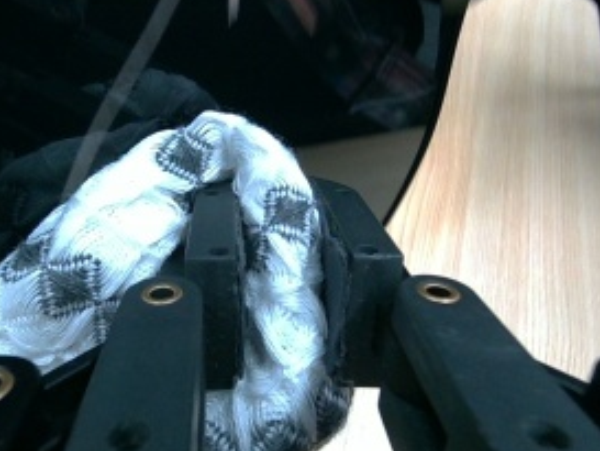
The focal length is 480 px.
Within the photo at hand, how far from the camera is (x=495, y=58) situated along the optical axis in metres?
0.336

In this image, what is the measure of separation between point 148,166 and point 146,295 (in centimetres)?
3.0

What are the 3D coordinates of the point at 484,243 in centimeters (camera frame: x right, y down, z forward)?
(8.8, 0.9, 24.2)

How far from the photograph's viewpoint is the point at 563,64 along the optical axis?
0.344m

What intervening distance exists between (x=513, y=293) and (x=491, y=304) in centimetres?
1.4

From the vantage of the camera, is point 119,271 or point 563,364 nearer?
point 119,271

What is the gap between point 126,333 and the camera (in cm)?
6.0

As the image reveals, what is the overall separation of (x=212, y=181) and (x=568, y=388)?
0.067 metres

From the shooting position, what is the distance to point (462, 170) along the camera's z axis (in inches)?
10.57

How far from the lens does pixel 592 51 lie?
0.360m

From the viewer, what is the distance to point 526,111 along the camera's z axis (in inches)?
12.13

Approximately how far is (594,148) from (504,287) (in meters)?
0.127

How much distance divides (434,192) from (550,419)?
0.208 m

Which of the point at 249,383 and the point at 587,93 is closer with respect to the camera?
the point at 249,383

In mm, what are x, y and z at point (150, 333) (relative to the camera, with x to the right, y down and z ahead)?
(-20, 14, 61)

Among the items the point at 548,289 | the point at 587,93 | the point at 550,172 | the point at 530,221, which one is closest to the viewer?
the point at 548,289

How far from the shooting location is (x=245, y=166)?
9.2cm

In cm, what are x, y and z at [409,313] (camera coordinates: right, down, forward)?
(1.6, 1.3, 7.2)

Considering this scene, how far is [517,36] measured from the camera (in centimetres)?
35.6

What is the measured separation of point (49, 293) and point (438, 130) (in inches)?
9.82

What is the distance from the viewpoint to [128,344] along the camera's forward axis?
58mm

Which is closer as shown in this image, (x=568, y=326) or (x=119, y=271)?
(x=119, y=271)

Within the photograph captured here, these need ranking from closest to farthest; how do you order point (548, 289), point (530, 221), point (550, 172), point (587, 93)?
point (548, 289)
point (530, 221)
point (550, 172)
point (587, 93)
